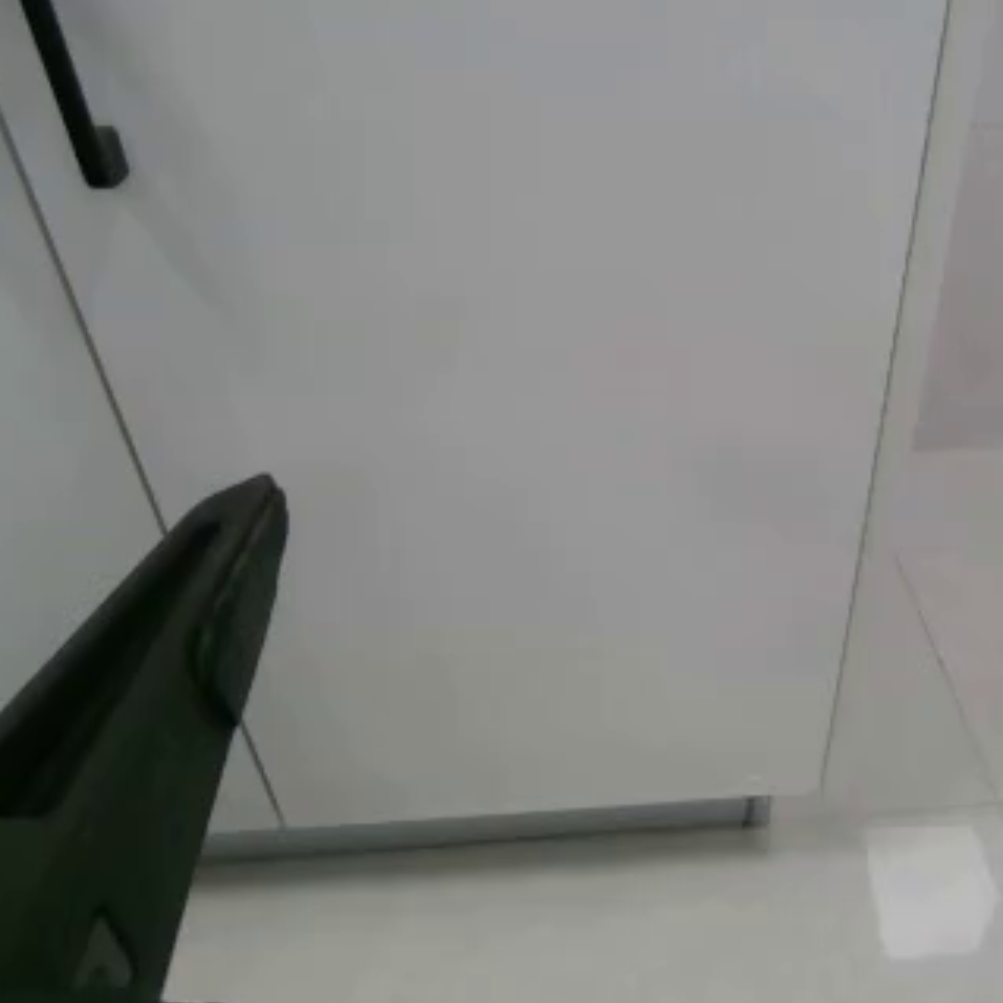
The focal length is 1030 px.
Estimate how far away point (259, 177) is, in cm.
43.0
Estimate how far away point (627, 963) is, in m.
0.743
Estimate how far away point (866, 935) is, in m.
0.747
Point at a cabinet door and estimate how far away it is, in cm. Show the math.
Position in the image: (523, 344)
Edge pixels: (117, 396), (878, 396)
Apparent span = 878 − 117 = 761 px
True span ≈ 37.1 cm
Depth = focal length × true span ÷ apparent span = 1030 × 37.1 ÷ 761 = 50.2 cm
